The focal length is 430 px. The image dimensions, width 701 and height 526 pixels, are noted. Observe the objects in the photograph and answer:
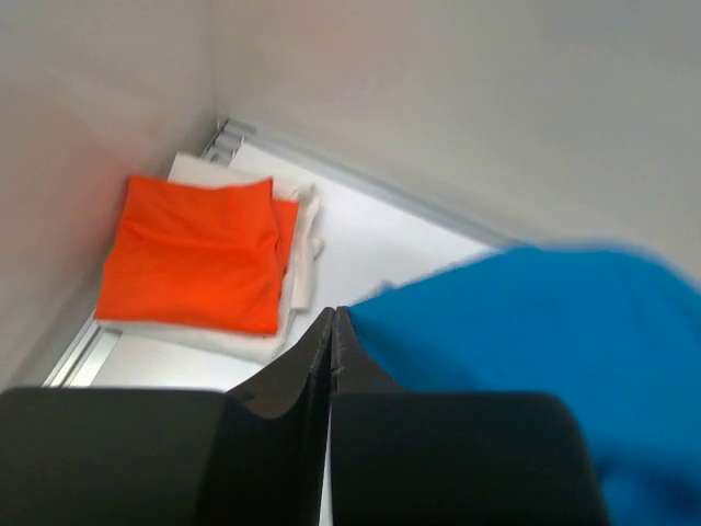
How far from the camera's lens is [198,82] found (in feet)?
1.890

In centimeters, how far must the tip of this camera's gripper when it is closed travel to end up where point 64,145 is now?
35.6

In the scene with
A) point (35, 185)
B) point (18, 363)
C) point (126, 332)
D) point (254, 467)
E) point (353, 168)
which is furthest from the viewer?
point (353, 168)

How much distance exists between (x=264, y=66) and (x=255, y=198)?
18.2 centimetres

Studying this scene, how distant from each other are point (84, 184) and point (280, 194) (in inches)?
9.01

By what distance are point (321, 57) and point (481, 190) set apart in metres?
0.288

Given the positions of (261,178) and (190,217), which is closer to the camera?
(190,217)

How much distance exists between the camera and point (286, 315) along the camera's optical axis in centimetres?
52.7

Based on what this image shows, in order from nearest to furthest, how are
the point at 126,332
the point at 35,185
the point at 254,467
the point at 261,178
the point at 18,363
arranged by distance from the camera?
the point at 254,467 → the point at 35,185 → the point at 18,363 → the point at 126,332 → the point at 261,178

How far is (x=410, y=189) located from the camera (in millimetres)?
677

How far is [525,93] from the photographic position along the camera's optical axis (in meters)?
0.473

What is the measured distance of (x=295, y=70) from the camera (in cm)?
55.3

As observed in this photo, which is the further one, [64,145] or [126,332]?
[126,332]

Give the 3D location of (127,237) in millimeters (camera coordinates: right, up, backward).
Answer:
(-257, 34, -494)

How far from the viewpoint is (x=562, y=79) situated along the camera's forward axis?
17.57 inches

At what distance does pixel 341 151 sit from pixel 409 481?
656 mm

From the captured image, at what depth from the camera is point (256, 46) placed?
0.542 meters

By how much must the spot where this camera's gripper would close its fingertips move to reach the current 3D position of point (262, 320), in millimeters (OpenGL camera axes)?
(-94, -44, -338)

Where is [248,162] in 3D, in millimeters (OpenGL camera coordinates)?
(-154, 157, -647)

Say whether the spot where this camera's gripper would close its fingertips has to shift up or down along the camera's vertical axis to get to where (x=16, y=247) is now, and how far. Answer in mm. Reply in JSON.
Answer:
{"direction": "up", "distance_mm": 34}

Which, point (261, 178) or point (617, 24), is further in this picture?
point (261, 178)

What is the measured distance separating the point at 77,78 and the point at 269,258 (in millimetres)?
254

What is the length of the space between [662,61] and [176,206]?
0.531 m

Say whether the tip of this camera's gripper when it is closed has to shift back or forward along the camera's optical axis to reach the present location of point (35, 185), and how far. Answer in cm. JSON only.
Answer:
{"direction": "forward", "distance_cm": 21.1}

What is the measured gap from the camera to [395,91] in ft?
1.736

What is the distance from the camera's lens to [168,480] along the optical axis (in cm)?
3.0

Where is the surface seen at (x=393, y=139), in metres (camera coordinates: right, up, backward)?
(0.060, 0.178, -0.601)
